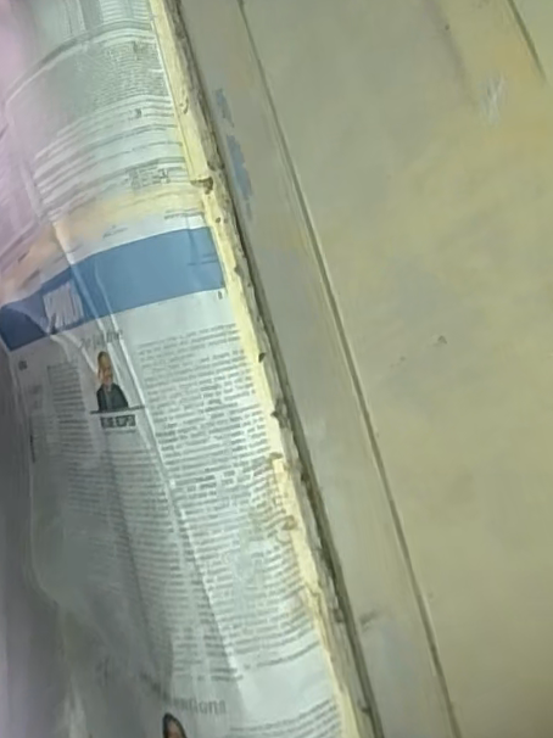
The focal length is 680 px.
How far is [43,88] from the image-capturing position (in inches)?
16.47

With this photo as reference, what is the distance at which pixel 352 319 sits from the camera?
0.412m

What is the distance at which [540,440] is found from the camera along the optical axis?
1.350 ft

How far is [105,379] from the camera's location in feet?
1.400

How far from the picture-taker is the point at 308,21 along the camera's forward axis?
1.293 feet

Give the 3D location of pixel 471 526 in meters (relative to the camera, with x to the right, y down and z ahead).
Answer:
(0.097, 0.071, 0.415)

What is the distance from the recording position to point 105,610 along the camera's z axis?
486 mm

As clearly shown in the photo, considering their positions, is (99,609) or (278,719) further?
(99,609)

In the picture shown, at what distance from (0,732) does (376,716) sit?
1082 millimetres

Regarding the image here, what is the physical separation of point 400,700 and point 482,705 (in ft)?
0.131

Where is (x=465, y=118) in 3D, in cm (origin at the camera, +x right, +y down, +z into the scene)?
(11.3, -15.2, 40.6)

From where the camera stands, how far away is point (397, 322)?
41.3cm

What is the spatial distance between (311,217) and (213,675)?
249 mm

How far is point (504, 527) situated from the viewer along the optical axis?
1.363 feet

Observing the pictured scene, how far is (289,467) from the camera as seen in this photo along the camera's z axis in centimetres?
42.1

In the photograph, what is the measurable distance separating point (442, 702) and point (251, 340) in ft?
0.650

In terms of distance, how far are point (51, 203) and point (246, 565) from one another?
24.4 centimetres

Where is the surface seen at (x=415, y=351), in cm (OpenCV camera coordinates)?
(7.5, -1.7, 41.2)

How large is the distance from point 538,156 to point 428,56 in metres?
0.087

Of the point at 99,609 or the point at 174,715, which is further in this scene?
the point at 99,609

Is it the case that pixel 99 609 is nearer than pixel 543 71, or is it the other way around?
pixel 543 71
